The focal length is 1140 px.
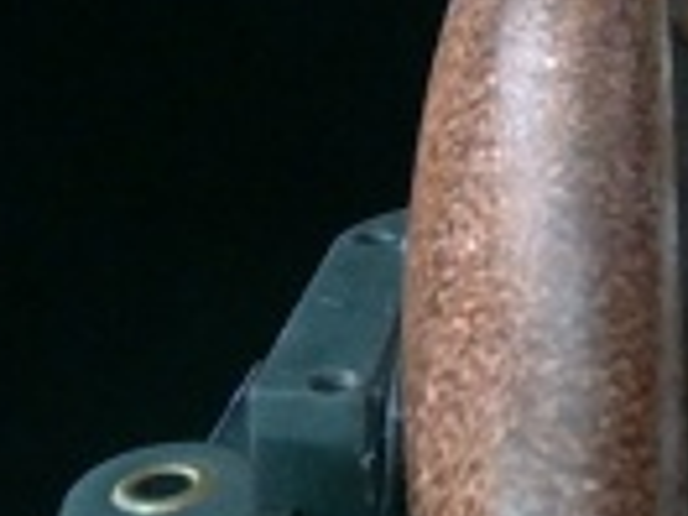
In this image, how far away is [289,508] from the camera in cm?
7.9

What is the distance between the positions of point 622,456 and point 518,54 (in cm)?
2.5

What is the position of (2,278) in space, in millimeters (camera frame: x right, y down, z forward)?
(-337, 20, 1250)

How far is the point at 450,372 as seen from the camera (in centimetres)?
6.7

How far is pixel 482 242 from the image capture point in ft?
0.220

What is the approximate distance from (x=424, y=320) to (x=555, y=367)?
0.033ft

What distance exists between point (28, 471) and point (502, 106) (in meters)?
1.271

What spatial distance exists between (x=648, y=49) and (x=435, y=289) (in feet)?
0.066

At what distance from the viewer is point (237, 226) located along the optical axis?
1.385 metres

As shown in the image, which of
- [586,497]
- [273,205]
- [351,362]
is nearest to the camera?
[586,497]

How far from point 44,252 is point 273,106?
0.313 metres

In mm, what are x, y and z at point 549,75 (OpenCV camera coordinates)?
(13, -11, 68)

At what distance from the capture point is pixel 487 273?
6.6 centimetres

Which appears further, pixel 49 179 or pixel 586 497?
pixel 49 179

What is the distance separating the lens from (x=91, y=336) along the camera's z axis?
1.299m

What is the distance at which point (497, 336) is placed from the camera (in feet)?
0.213

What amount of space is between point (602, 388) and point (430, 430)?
11mm

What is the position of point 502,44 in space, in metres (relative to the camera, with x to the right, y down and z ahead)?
(0.010, -0.013, 0.070)

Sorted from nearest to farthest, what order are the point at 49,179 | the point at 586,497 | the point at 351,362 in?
the point at 586,497 → the point at 351,362 → the point at 49,179

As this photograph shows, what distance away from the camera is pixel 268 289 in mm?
1408

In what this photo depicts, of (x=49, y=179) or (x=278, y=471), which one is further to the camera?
(x=49, y=179)

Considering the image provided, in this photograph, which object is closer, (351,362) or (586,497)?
(586,497)

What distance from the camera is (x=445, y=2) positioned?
1530 mm
